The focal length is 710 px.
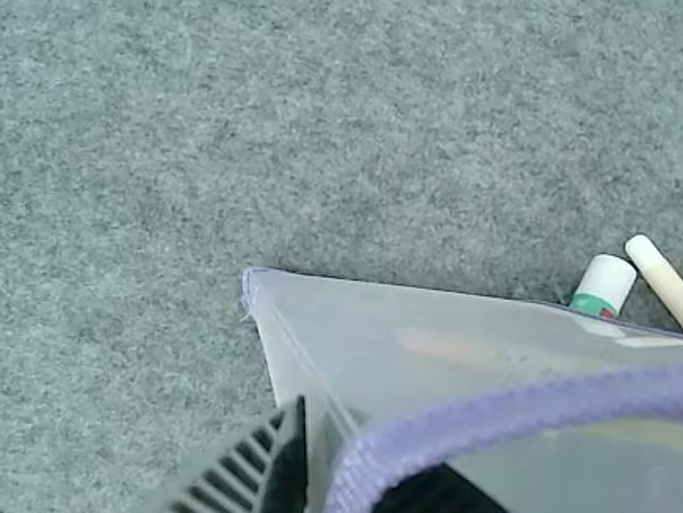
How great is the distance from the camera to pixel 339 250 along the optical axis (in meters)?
0.308

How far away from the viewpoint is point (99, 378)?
285 millimetres

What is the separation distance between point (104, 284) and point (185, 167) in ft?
0.201

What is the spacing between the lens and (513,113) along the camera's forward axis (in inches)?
13.16

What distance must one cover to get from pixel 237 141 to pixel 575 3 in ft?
0.592

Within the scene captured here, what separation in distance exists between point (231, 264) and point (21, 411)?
100 mm

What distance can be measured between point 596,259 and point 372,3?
0.521 feet

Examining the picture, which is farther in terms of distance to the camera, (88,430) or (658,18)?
(658,18)

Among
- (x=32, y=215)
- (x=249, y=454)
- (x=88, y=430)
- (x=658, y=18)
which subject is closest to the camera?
(x=249, y=454)

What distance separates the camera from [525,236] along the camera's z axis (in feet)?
1.039

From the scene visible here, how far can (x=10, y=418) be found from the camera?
0.913ft

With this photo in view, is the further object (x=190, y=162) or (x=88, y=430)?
(x=190, y=162)

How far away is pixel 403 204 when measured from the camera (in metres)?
0.316

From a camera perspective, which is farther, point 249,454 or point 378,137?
point 378,137

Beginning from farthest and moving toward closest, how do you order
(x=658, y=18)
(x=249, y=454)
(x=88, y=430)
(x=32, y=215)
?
(x=658, y=18) → (x=32, y=215) → (x=88, y=430) → (x=249, y=454)

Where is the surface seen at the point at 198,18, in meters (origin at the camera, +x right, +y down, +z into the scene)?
(-0.065, -0.108, 0.335)

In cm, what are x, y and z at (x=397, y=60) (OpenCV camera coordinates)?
(2.6, -9.1, 33.7)

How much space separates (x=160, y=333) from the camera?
29.2 centimetres

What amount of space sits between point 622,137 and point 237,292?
194 mm

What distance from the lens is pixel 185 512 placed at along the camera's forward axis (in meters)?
0.102

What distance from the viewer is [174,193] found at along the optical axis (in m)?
0.310

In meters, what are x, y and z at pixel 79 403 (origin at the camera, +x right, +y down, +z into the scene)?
(-0.104, 0.058, 0.282)

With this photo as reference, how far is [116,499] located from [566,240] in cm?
21.9
